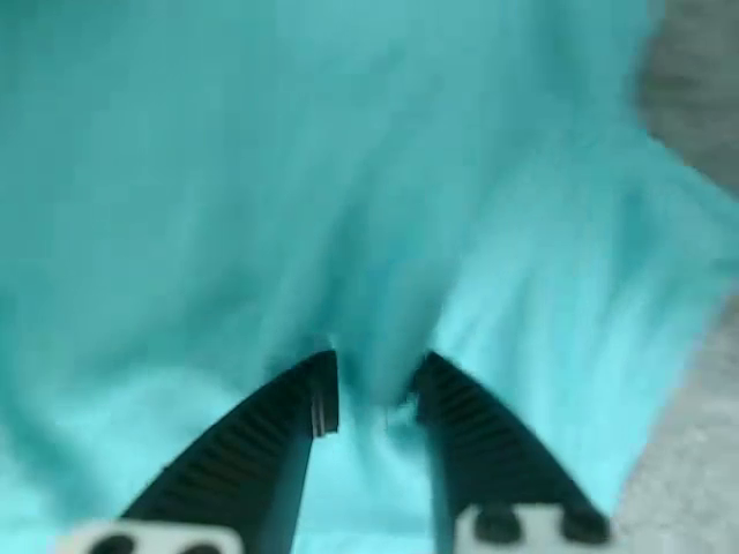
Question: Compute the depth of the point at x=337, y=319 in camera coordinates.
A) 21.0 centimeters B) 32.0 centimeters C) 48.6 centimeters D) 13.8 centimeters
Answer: D)

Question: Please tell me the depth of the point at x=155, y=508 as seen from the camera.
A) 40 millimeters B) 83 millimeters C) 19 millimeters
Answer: B)

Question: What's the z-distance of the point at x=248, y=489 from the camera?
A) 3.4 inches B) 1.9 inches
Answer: A)

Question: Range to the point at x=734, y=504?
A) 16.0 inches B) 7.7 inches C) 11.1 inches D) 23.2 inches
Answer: B)

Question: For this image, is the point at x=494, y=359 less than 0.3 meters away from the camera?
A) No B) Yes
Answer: B)

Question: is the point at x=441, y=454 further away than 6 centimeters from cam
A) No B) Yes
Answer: B)

